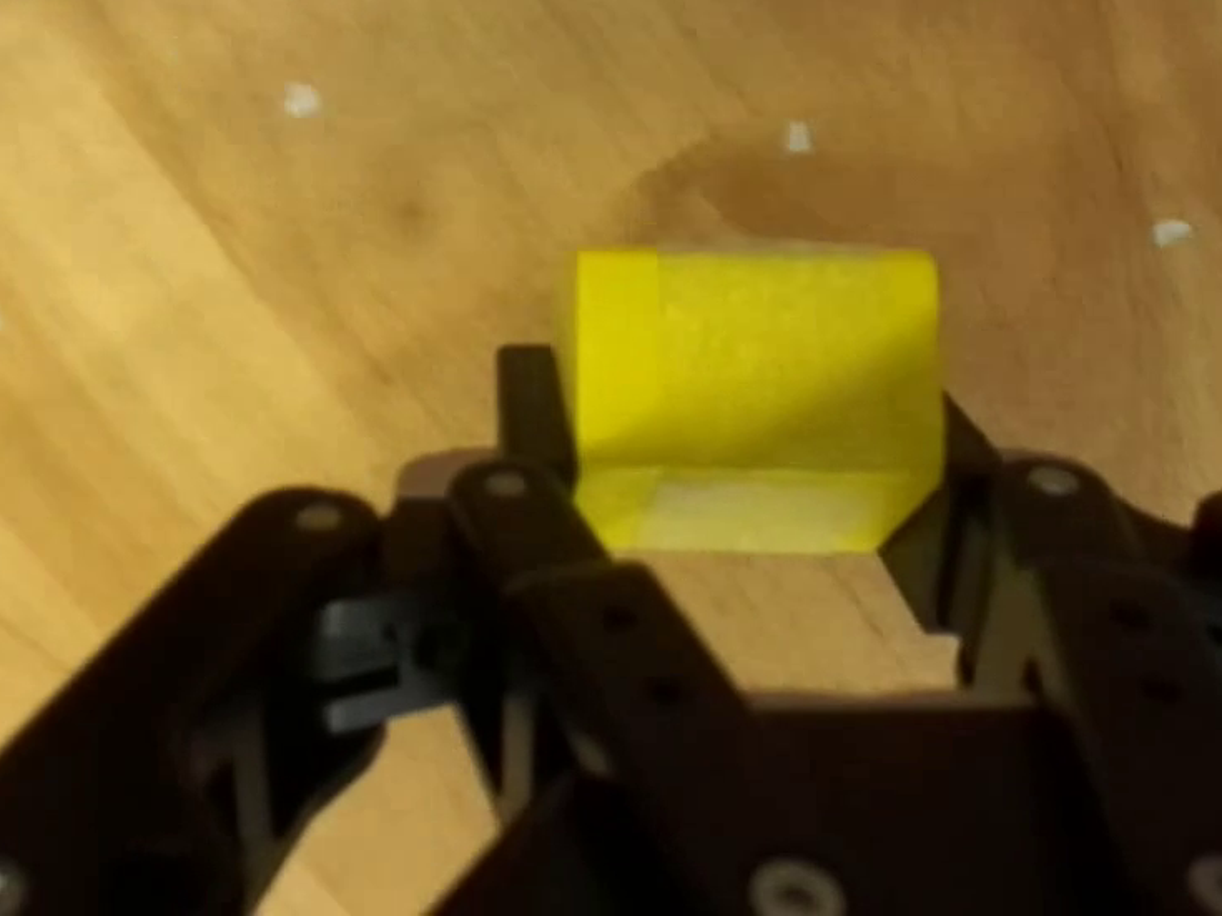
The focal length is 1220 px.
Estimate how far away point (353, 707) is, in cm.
11.7
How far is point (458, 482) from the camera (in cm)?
12.5
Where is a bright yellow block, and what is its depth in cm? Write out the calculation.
Pixel: (755, 358)
Edge pixels: (566, 403), (943, 400)
Size in the image = sqrt((943 - 566)^2 + (403 - 400)^2) = 377 px
True size ≈ 4.3 cm
Distance from the camera = focal length * true size / size in the image = 1220 * 4.3 / 377 = 13.9 cm
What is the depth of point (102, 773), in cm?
8.5
